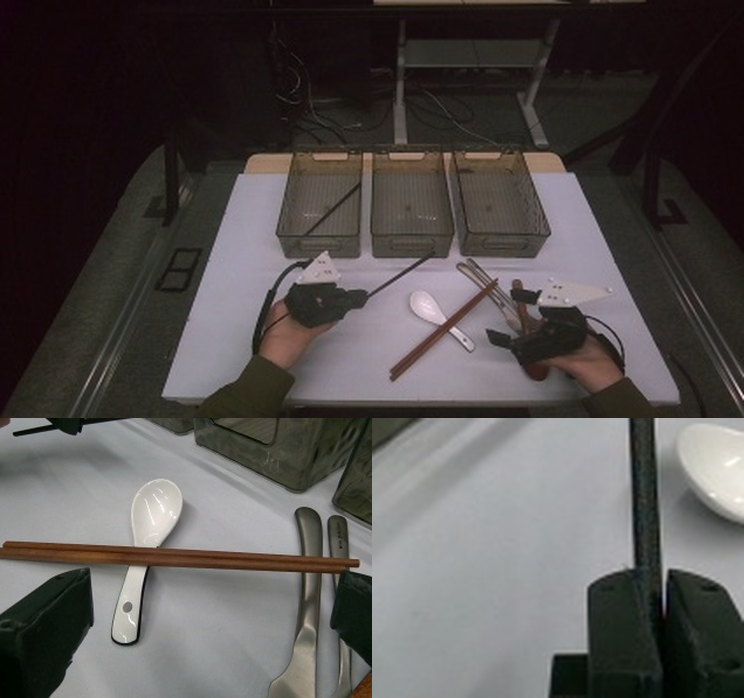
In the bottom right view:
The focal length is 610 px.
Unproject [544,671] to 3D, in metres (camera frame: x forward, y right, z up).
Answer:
(0.163, -0.003, -0.031)

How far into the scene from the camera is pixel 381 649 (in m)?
0.164

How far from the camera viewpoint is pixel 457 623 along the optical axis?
0.560 ft

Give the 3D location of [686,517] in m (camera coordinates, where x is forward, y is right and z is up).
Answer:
(0.202, 0.043, 0.013)

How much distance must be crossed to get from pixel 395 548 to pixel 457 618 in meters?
0.031

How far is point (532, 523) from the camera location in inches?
7.68

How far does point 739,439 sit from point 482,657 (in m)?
0.114

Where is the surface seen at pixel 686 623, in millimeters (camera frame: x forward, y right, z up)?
(83, 18, -9)

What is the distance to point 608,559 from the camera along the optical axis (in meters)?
0.189

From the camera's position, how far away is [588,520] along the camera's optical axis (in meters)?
0.198

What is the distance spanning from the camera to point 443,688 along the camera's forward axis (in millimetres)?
158

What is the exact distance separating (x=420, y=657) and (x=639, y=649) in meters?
0.098

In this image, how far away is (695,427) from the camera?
0.651ft

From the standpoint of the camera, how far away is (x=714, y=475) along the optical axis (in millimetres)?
192

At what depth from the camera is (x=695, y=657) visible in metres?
0.076

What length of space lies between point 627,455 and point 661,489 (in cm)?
1.9
